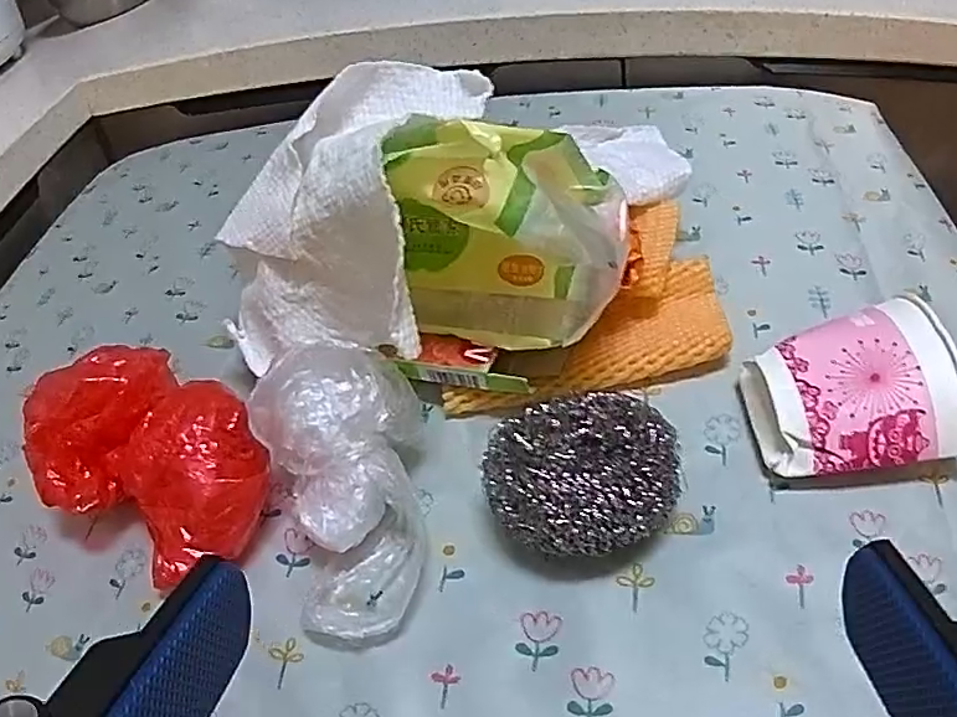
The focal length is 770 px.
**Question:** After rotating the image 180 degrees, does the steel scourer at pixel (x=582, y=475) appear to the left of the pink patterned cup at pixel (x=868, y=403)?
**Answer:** no

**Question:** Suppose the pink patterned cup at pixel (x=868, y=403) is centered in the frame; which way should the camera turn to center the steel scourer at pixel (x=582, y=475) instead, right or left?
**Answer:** left

